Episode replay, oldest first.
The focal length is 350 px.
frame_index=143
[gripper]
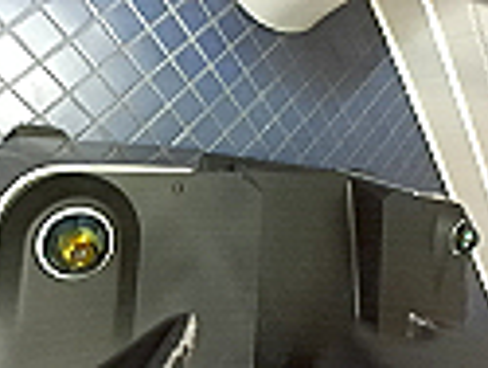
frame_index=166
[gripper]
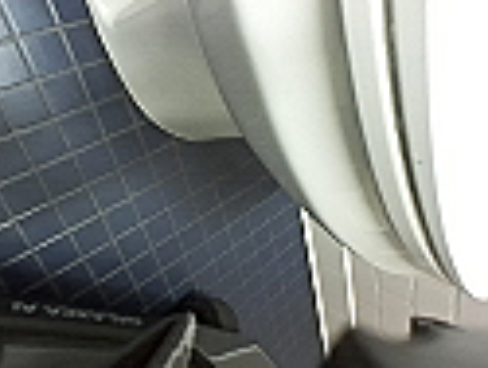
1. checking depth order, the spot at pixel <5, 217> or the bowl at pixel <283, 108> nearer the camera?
the bowl at pixel <283, 108>
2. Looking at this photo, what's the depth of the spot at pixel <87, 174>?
52.6 cm
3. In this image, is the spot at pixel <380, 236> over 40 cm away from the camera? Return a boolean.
false
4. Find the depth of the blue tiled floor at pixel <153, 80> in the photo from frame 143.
57.1 cm
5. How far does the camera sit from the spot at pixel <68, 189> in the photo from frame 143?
25.3 cm
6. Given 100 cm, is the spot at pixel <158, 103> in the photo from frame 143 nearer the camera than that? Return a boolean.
true
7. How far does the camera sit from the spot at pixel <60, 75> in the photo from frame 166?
47.9 cm
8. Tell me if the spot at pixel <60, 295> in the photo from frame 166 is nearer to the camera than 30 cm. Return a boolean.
false
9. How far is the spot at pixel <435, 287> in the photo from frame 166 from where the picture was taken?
69.4 cm
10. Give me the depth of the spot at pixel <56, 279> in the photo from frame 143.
24.7 cm
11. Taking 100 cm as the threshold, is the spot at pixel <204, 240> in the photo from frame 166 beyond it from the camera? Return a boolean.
false
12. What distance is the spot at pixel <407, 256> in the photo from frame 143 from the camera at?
50.4 cm
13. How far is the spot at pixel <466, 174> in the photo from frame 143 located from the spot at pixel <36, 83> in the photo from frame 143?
107.8 cm
